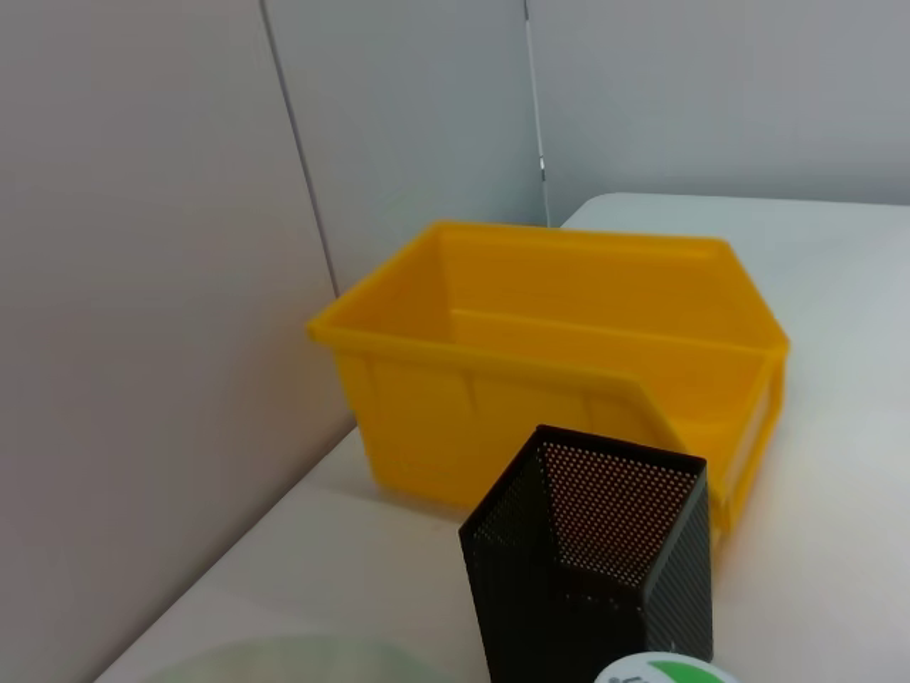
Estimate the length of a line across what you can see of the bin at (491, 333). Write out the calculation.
True size ~ 25.6 cm
Edge pixels: (312, 335), (781, 398)
Size in the image = sqrt((781 - 312)**2 + (398 - 335)**2) = 473 px
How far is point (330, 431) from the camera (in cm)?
58.0
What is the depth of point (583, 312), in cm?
52.0
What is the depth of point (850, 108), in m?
0.76
